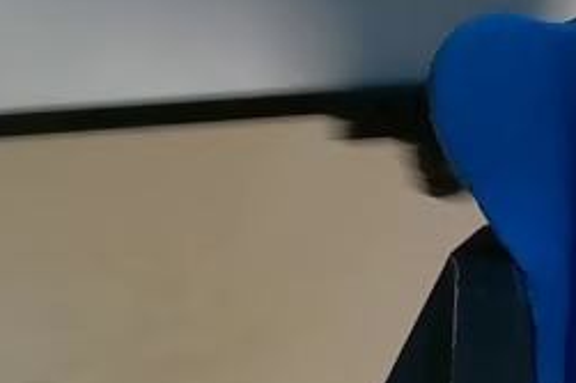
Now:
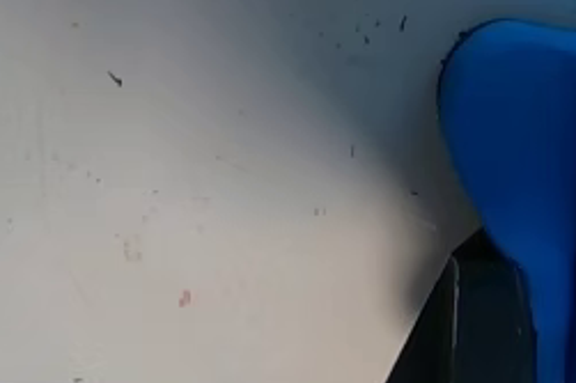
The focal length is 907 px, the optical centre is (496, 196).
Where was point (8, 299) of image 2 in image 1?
[201, 31]
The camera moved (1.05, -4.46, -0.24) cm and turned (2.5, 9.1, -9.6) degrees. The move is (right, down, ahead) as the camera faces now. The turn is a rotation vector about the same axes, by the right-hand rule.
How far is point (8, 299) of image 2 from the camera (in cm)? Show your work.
Match in image 1: (201, 31)
Lens distortion: too large to triangulate
Depth by eye ≈ 13.6 cm
